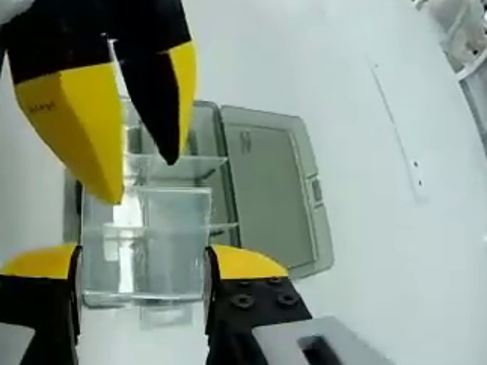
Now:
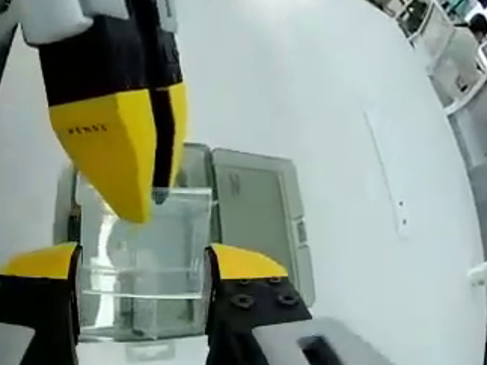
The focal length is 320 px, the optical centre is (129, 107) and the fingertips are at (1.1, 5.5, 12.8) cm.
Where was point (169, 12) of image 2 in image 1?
out of view
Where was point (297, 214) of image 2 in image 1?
[311, 173]
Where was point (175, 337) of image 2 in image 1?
[192, 301]
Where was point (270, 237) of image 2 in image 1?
[285, 194]
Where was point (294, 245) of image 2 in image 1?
[310, 204]
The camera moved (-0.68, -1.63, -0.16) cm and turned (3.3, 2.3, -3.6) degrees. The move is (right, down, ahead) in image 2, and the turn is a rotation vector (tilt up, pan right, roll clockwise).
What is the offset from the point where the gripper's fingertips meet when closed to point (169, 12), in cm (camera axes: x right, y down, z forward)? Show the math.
Same point in image 1: out of view, so can't triangulate
Depth ≈ 13.5 cm
Right of the camera ≈ 1.7 cm
Down from the camera ≈ -4.2 cm
Offset = (right, down, depth) − fingertips = (1.7, -4.2, 13.5) − (1.1, 5.5, 12.8) = (0.6, -9.7, 0.7) cm
Between the fingers? no
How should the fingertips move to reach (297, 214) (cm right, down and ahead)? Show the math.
Same point in image 1: (311, 173)
Lens distortion: too large to triangulate
Depth ≈ 28.8 cm
Right of the camera ≈ 17.5 cm
Down from the camera ≈ 11.2 cm
Offset = (right, down, depth) − fingertips = (17.5, 11.2, 28.8) − (1.1, 5.5, 12.8) = (16.4, 5.7, 16.0) cm
Between the fingers? no
